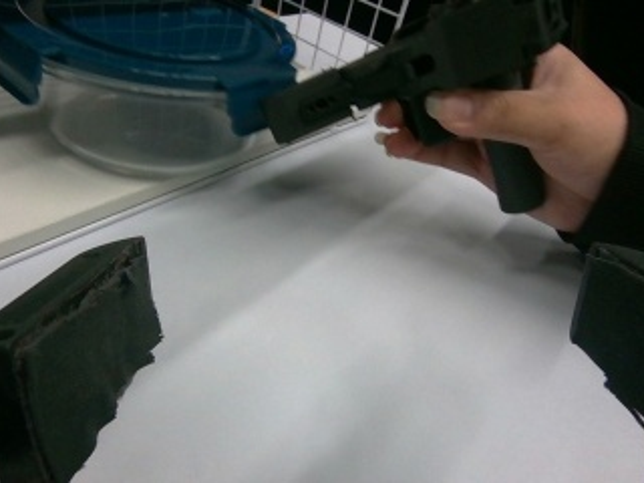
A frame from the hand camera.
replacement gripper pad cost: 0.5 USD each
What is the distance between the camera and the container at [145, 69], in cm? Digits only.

20.5

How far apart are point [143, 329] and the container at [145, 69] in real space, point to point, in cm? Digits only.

16.6

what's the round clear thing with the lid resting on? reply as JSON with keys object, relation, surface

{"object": "round clear container", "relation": "on", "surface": "white surface"}

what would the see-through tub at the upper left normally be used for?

Storing food

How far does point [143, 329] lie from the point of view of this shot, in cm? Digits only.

8.0

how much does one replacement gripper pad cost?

0.5 USD

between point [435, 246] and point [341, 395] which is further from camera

point [435, 246]

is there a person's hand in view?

Yes, at the right.

